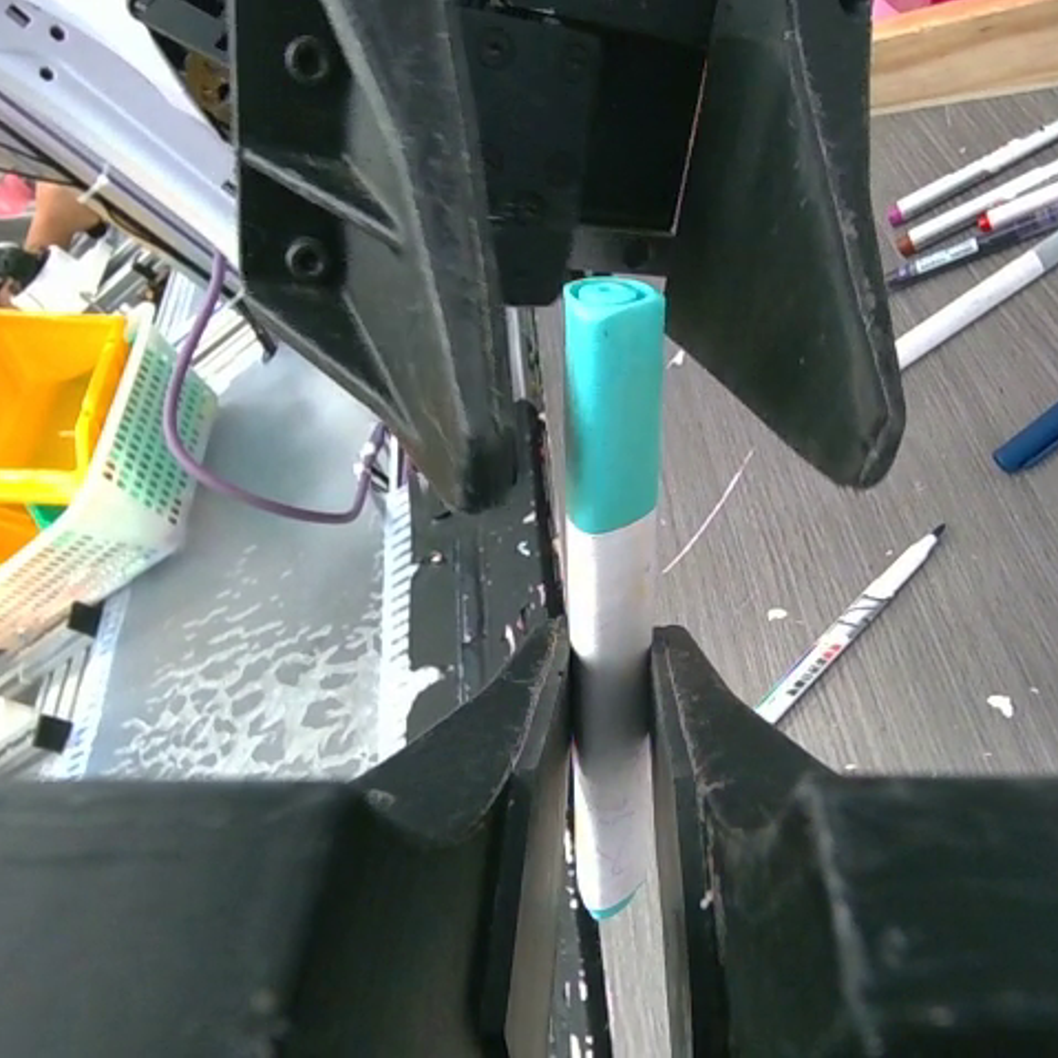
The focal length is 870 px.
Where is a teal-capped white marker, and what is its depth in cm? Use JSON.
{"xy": [615, 316], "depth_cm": 9.8}
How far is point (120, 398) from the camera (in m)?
0.726
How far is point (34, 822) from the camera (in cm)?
3.4
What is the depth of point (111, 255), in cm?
137.2
